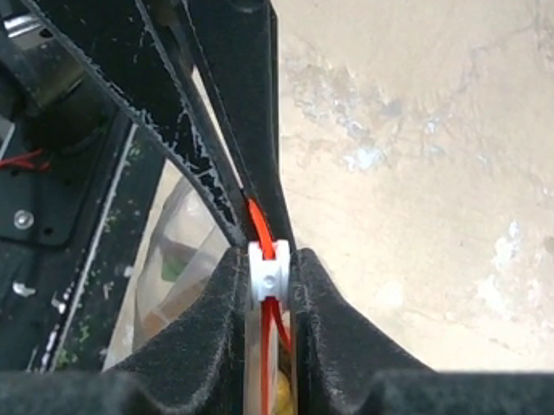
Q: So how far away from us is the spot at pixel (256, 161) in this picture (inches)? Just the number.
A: 5.5
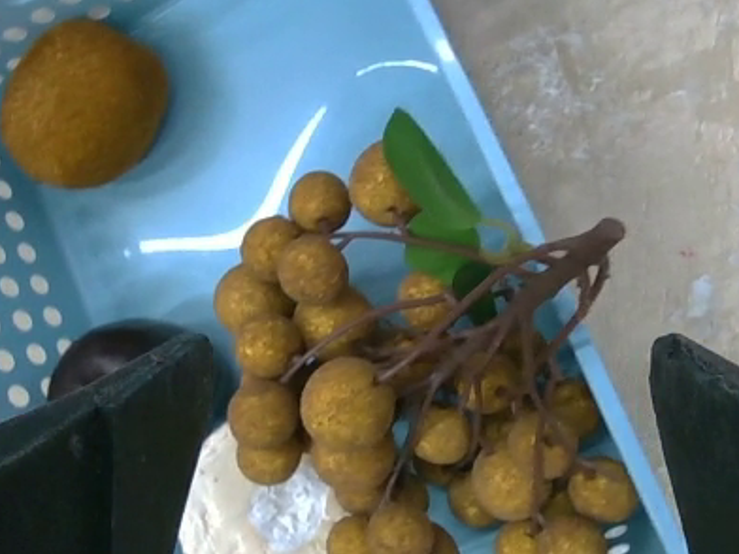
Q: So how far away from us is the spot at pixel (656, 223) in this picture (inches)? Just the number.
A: 10.5
